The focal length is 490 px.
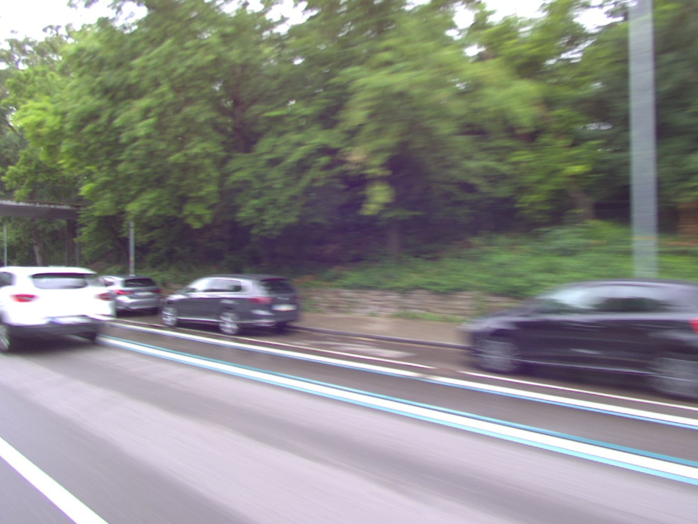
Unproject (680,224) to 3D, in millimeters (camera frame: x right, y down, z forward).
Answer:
(9555, -1061, 14084)

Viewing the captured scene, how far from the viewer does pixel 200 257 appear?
26716mm

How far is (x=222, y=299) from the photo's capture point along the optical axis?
12309mm

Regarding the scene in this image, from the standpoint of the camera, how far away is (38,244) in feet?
123

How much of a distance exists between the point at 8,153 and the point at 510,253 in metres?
31.8

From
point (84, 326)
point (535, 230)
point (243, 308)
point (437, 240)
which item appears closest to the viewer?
point (84, 326)

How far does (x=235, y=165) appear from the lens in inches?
658

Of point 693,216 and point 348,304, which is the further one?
point 348,304

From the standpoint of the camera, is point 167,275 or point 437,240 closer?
point 437,240

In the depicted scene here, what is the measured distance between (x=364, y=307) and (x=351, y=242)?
22.9 ft

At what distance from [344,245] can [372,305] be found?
6.76 metres

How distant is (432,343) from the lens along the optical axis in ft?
34.6

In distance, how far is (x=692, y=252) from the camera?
12.1 metres

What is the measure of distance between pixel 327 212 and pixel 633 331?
13414mm

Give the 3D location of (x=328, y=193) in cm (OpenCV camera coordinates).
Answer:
(-94, -310, 2318)

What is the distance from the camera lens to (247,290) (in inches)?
470

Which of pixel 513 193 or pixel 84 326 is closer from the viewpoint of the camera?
pixel 84 326

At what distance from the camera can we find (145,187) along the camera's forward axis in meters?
16.5

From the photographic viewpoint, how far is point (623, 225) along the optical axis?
50.2 ft

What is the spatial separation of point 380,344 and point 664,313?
624 cm

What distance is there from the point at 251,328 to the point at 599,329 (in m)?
7.68

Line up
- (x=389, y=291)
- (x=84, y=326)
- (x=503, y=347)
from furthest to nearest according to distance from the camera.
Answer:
(x=389, y=291)
(x=84, y=326)
(x=503, y=347)

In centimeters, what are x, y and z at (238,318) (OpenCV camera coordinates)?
(-264, 132, 1187)
